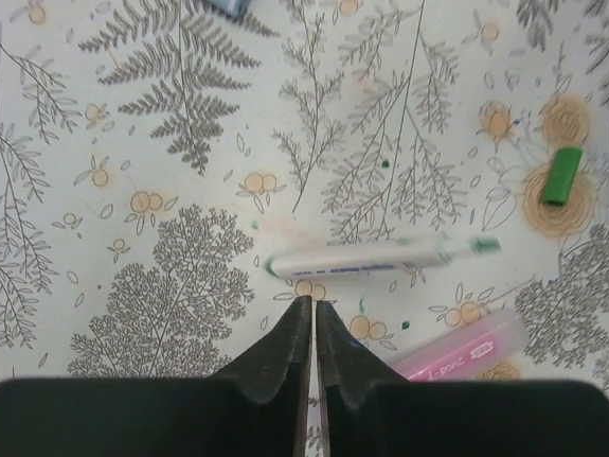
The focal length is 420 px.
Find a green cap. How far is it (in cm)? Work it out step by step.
Position in the image: (566, 161)
Endpoints: (553, 204), (571, 146)
Size in the image = sqrt((571 - 553)^2 + (204 - 146)^2) = 61 px
Real size ≈ 3.2 cm
Depth = focal length * real size / size in the image = 420 * 3.2 / 61 = 22.0 cm
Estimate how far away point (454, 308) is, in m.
0.22
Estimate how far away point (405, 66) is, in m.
0.22
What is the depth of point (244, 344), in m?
0.22
